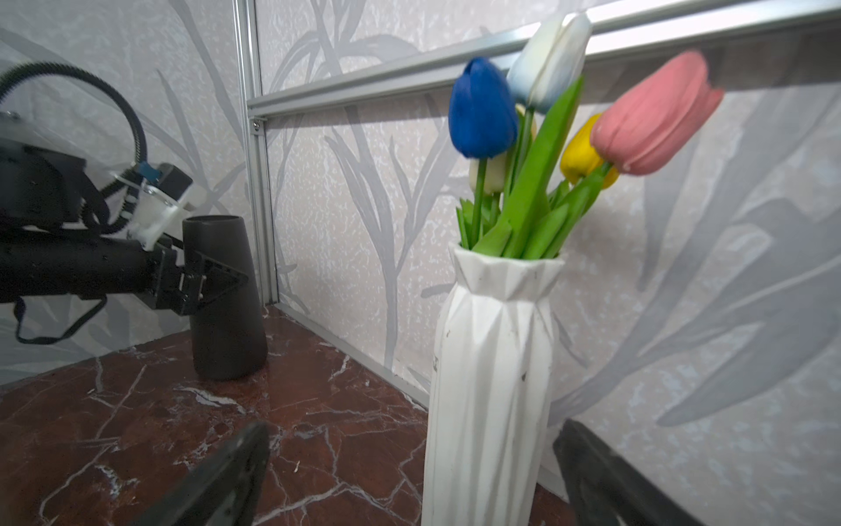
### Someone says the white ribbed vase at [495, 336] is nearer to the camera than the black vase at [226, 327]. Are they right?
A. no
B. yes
B

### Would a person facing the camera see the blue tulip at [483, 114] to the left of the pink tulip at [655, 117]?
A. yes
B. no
B

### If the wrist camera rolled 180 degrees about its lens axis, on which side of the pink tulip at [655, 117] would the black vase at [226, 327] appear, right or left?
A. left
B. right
B

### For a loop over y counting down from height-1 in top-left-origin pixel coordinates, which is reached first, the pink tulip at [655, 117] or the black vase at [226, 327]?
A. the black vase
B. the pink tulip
A

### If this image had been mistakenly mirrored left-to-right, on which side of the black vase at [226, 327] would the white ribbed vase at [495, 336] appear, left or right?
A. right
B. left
B

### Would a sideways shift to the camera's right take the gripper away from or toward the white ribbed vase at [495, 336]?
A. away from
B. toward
B

